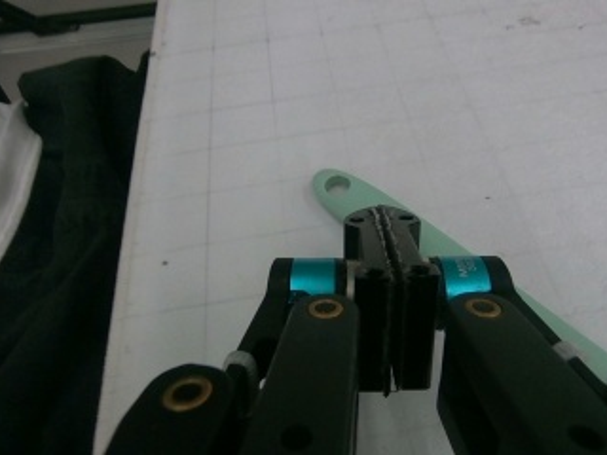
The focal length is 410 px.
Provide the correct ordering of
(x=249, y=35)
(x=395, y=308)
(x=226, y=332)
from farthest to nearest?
(x=249, y=35)
(x=226, y=332)
(x=395, y=308)

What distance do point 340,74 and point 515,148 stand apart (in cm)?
7.0

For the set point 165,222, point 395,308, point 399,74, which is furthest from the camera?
point 399,74

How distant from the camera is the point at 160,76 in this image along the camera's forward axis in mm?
171

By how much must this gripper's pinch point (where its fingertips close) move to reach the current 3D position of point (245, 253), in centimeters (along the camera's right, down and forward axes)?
(-3.4, 0.1, 1.0)

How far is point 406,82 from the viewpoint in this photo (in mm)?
151

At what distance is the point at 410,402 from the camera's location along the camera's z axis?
0.088 m

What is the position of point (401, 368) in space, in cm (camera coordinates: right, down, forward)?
(1.8, 2.6, 7.5)

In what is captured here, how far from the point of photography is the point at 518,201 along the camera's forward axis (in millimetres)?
118

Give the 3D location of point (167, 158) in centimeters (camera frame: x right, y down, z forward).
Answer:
(-4.6, -2.4, 14.5)

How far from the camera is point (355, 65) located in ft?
0.526

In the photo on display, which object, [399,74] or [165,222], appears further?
[399,74]

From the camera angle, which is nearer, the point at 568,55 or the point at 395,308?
the point at 395,308

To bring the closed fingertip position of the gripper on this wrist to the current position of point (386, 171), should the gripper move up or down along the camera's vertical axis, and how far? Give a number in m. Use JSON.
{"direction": "up", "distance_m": 0.024}

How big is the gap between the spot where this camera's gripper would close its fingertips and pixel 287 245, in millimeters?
24

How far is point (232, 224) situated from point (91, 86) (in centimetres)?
20.2

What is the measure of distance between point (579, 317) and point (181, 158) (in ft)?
0.422

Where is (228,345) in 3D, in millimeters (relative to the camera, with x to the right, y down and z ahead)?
(-19, 30, 107)

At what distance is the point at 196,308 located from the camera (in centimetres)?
11.4

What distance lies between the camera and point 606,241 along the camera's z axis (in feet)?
0.352

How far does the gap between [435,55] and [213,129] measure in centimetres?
9.0

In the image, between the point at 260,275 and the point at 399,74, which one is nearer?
the point at 260,275

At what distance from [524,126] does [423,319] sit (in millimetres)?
95

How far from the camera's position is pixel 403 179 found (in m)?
0.128

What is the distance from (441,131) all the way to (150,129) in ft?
0.339

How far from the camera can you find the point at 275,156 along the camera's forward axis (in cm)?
14.0

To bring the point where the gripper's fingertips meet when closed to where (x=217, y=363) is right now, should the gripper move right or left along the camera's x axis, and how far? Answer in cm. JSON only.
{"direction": "left", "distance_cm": 3.9}
